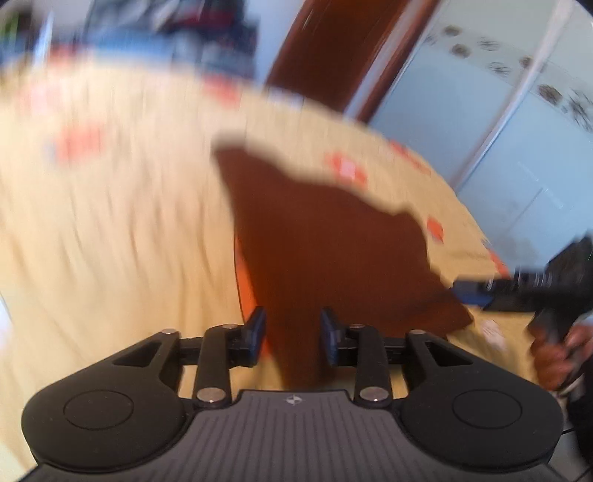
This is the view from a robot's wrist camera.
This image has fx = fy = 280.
(1) How far back from the lens is the brown garment seen at (326, 237)? Use millimeters.
Solution: Around 283 mm.
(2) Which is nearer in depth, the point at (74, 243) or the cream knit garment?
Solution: I don't see the cream knit garment anywhere in the frame.
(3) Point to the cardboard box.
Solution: No cardboard box in view, so I can't say.
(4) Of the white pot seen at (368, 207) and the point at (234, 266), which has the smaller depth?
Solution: This image doesn't seem to have a white pot in it.
(5) Range to the point at (88, 116)? Use millimeters.
Solution: Around 264 mm.
(6) Report the point-to-point distance between the yellow bedsheet seen at (111, 222) and the point at (235, 200). Use millimeters.
Solution: Around 119 mm.
(7) What is the depth value of the point at (206, 113)? Use millimeters.
Solution: Around 399 mm.
(8) How far are the dark reddish-brown wooden door seen at (333, 48) and the point at (493, 74) from each other? Use millimeters.
Solution: Around 1773 mm.
